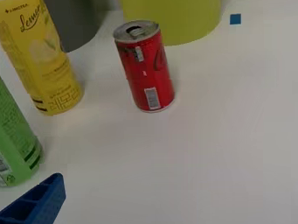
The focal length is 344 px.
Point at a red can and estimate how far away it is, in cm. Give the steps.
Location: (144, 66)
Edge pixels: (133, 21), (155, 112)
Size in the image = √((155 - 133)² + (112 - 21)²) = 94 px
True size ≈ 11.1 cm
Distance = focal length × true size / size in the image = 344 × 11.1 / 94 = 40.6 cm
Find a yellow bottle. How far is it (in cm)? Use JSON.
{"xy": [32, 47], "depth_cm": 39.4}
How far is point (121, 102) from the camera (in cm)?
45.3
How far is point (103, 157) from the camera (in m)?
0.38
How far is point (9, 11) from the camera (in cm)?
36.6
